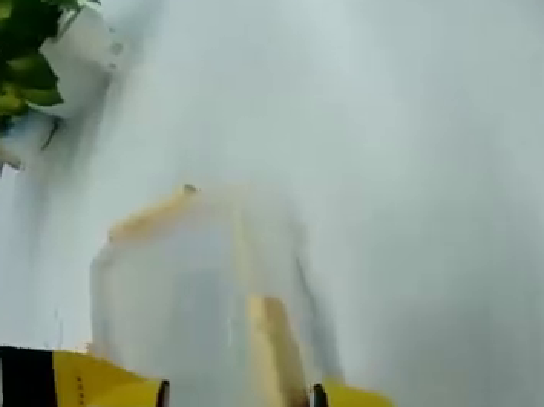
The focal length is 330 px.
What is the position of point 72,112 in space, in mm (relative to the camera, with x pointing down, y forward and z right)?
(-159, 447, -323)

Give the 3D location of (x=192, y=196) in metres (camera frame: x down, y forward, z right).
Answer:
(-0.006, 0.244, -0.061)

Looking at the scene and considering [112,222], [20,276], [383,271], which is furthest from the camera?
[20,276]

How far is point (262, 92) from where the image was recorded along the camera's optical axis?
24.6 centimetres

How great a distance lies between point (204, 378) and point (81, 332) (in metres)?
0.174

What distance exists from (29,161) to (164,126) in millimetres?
486

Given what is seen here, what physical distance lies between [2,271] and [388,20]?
0.765 m

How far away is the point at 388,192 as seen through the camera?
0.564ft

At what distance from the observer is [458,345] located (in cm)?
12.6

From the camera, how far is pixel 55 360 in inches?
3.01

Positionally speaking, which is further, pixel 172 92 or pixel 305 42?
pixel 172 92

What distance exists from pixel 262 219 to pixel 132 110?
24.6cm

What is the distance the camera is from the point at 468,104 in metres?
0.161

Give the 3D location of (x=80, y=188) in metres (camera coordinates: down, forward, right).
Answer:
(-0.023, 0.362, -0.243)

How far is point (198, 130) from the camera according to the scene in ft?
0.884

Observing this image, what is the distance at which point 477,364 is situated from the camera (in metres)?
0.118

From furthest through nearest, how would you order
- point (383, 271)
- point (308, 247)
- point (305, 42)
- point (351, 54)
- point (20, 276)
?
1. point (20, 276)
2. point (305, 42)
3. point (351, 54)
4. point (308, 247)
5. point (383, 271)

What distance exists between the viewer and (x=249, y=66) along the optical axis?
0.266 meters

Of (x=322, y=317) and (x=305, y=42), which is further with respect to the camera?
(x=305, y=42)

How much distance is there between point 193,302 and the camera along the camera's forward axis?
0.213m

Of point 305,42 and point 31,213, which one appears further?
point 31,213

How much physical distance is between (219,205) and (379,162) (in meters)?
0.114

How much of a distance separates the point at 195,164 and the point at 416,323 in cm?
19.9
